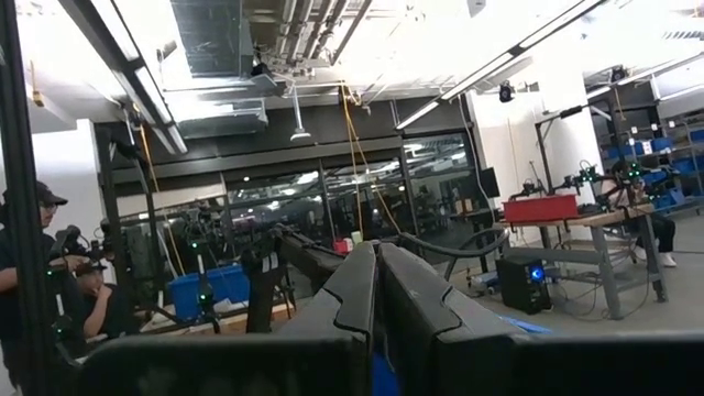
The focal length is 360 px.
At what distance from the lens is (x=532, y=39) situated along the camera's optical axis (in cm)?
312.9

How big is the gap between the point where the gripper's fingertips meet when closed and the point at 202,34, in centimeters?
270.2

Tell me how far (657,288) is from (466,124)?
3.18 m

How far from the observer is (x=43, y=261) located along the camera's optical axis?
26.20 inches

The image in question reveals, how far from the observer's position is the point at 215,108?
394.2cm

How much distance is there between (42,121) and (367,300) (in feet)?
14.89

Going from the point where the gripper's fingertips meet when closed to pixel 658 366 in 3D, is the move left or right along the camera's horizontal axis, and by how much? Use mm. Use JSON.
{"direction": "right", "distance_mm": 20}

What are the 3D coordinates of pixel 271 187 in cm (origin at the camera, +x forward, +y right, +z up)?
(473.2, -103.9, 10.2)

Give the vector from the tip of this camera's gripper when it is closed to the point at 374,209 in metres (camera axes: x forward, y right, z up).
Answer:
(4.868, 0.327, -0.179)

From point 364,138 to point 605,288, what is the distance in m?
3.29

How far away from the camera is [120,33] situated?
1835mm

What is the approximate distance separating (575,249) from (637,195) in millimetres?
778

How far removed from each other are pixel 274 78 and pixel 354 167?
1.85m

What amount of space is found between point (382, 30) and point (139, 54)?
7.029 feet

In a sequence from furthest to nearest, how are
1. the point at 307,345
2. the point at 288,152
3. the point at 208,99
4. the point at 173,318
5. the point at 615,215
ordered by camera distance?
the point at 288,152, the point at 208,99, the point at 615,215, the point at 173,318, the point at 307,345

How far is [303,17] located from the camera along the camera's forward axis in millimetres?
2816

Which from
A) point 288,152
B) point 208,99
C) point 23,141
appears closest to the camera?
point 23,141

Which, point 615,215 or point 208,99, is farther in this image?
point 208,99

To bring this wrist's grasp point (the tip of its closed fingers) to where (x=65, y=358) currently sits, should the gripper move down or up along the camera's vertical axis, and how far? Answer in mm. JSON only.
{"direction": "down", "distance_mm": 287}

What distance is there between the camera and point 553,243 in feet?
11.64

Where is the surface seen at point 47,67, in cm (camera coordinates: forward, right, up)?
(293.7, -250.1, 105.5)

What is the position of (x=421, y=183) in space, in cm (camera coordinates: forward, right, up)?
(518.7, 103.5, 17.5)

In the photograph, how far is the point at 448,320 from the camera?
0.201 feet

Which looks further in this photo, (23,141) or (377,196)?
(377,196)

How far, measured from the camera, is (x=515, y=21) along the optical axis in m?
3.23

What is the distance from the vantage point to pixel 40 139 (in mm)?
3494

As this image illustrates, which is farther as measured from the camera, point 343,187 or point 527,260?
point 343,187
